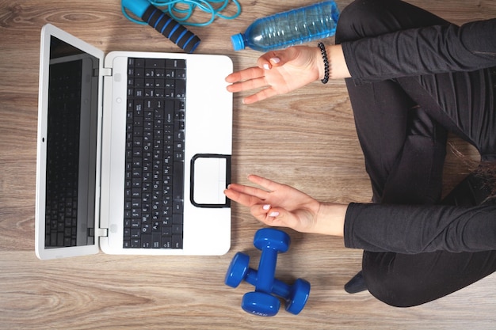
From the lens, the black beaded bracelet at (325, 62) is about 123.7 cm away.
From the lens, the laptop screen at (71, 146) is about 123.3 cm away.
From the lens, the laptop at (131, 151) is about 131.6 cm away.
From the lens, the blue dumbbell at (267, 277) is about 130.6 cm away.
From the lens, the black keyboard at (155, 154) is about 131.7 cm away.
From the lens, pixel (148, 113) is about 131.7 cm away.
